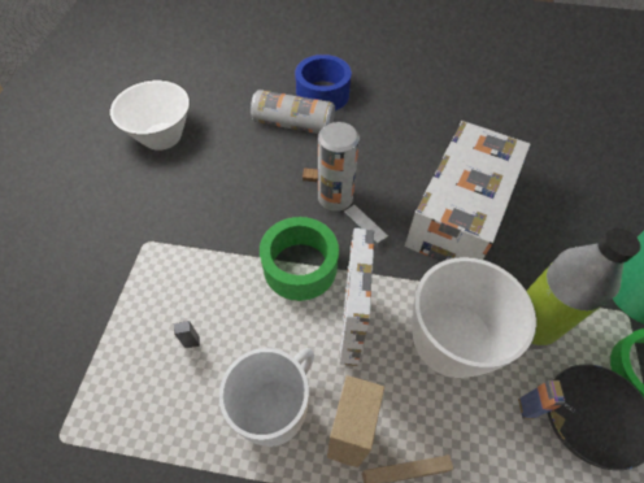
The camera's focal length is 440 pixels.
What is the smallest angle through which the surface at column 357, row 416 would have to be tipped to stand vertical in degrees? 90
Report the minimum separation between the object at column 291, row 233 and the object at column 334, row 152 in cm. 5.3
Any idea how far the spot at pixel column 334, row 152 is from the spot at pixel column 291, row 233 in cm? 12.6
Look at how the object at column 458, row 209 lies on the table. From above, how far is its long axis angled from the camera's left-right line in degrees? 63
